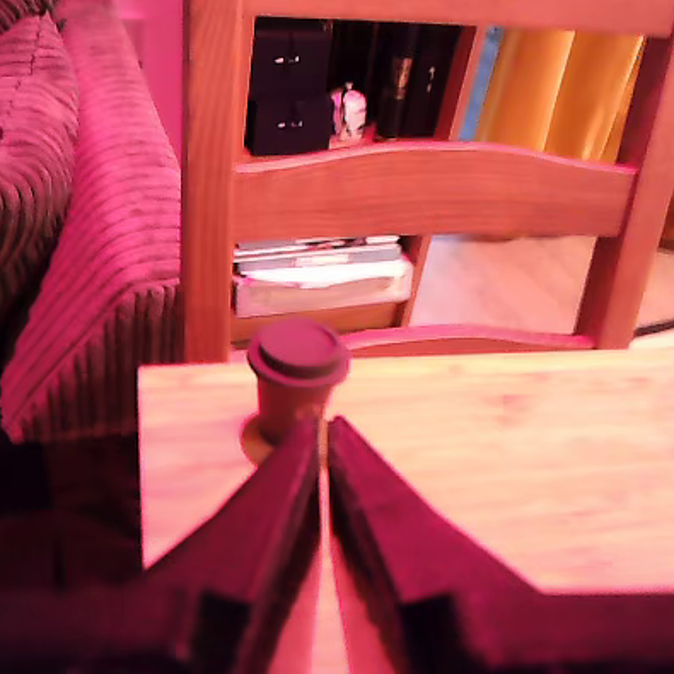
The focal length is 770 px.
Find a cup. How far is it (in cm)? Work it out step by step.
Location: (297, 357)
Edge pixels: (259, 385), (346, 370)
Apparent size = sqrt((346 - 259)^2 + (385 - 370)^2) = 88 px
Physical size: about 3.1 cm
Depth = focal length * physical size / apparent size = 770 * 3.1 / 88 = 27.1 cm
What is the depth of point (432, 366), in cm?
34.1
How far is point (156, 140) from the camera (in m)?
0.808
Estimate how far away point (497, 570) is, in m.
0.080
